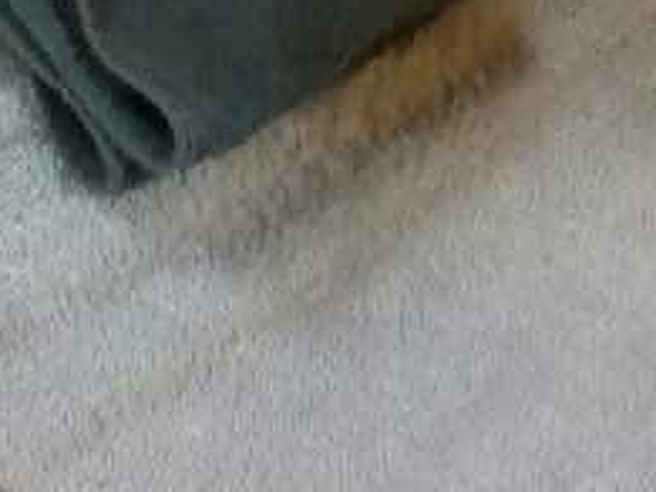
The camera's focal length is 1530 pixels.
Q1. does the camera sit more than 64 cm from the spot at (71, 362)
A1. nope

